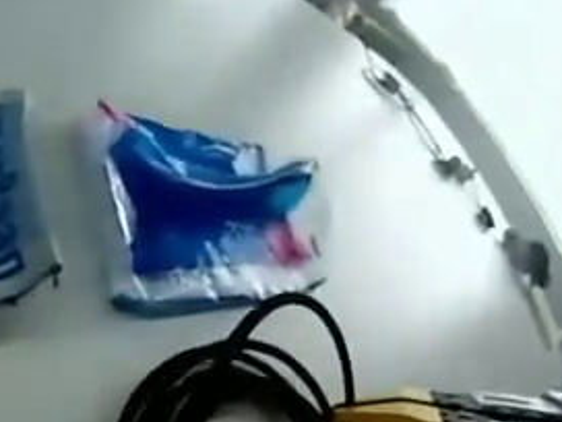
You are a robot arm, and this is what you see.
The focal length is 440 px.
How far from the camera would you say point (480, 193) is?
123.6 cm

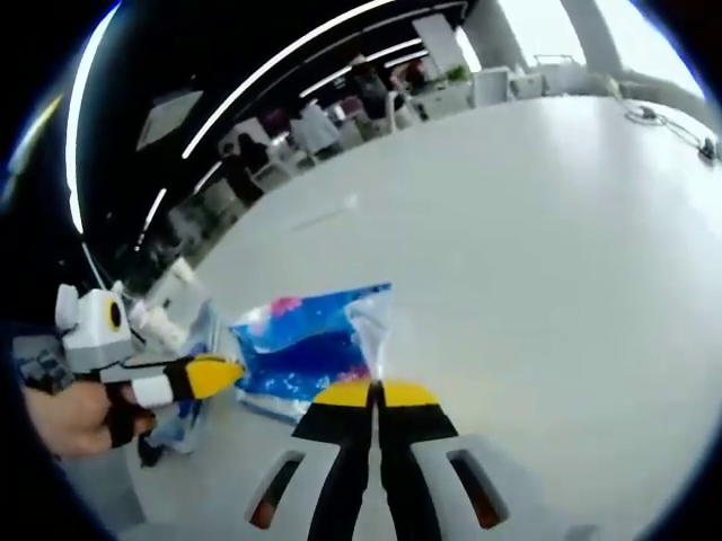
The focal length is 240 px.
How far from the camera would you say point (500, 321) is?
12.3 cm

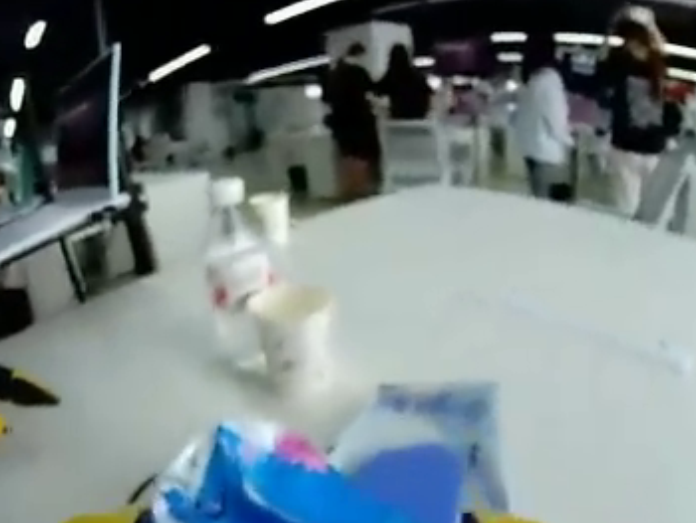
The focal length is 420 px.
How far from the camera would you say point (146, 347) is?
44.3 cm

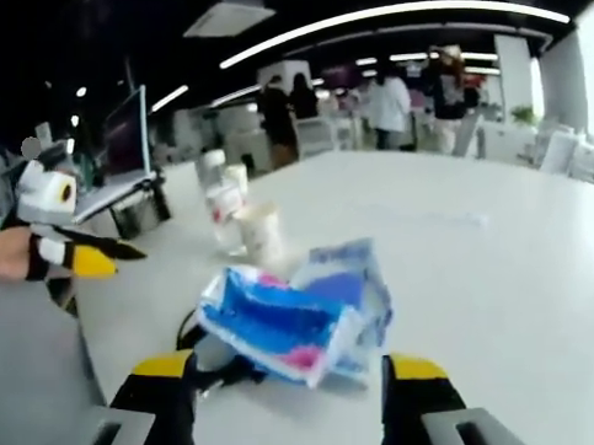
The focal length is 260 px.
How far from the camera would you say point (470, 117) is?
123.0 cm

